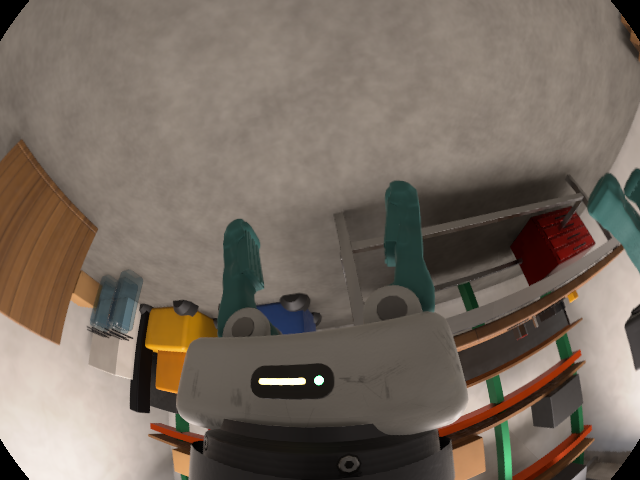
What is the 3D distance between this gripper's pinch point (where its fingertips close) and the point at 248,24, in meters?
0.85

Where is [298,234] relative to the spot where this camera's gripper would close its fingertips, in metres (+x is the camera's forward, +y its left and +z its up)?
(1.327, 0.136, 0.021)

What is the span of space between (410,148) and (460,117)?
12.46 inches

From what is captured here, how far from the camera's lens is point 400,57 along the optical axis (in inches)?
25.03

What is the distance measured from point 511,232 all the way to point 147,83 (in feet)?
9.77

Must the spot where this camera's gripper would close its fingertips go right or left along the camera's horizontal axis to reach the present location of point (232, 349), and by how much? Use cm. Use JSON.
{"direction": "left", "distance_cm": 2.1}

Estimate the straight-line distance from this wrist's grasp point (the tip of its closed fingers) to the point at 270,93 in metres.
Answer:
0.84

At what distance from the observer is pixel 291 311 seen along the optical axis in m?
2.19

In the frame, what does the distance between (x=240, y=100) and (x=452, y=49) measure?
2.934ft

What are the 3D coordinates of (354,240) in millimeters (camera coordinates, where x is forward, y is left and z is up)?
(1567, -240, -3)

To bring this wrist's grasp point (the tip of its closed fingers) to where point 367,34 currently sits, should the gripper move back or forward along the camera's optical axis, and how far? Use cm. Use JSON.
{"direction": "forward", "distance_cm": 44.3}

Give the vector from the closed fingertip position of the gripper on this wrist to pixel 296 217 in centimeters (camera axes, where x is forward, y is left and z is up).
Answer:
(119.8, 13.6, 11.8)

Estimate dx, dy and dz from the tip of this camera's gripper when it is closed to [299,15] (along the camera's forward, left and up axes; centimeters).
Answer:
(37.3, 6.8, 74.2)

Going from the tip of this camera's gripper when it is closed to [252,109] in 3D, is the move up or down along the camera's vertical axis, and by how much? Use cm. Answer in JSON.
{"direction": "up", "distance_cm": 50.7}

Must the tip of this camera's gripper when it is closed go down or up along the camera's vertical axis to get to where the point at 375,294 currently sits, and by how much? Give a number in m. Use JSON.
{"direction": "down", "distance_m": 0.031}

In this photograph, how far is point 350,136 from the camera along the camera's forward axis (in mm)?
930

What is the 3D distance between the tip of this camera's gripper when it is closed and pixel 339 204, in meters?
1.17

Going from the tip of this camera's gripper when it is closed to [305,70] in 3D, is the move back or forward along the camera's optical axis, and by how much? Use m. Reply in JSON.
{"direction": "forward", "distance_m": 0.552}

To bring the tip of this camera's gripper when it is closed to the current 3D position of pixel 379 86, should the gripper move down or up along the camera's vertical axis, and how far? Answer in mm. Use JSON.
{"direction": "up", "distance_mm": 599}

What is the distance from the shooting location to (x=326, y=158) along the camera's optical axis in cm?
101.6
